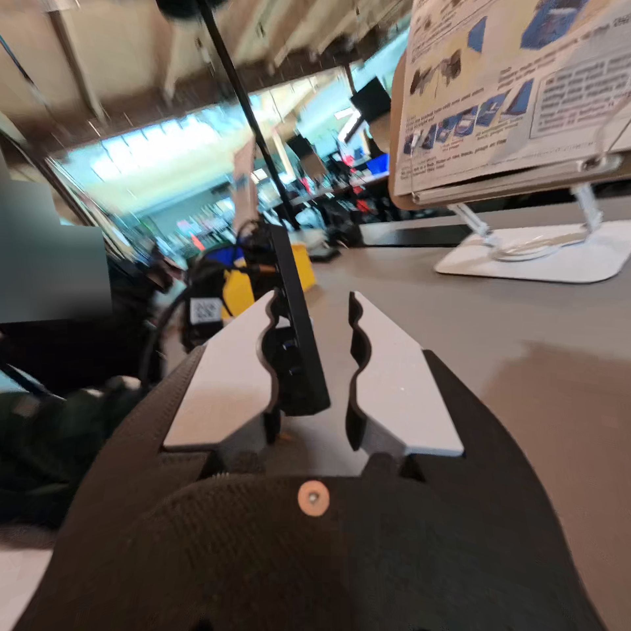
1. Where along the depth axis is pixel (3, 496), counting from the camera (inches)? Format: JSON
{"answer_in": 9.9}
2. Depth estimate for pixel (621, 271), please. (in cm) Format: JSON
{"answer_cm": 30.9}
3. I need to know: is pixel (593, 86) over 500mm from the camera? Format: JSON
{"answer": false}
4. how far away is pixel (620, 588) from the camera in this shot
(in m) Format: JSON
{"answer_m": 0.137}
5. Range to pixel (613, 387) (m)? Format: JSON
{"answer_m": 0.214}
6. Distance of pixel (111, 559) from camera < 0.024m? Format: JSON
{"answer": false}
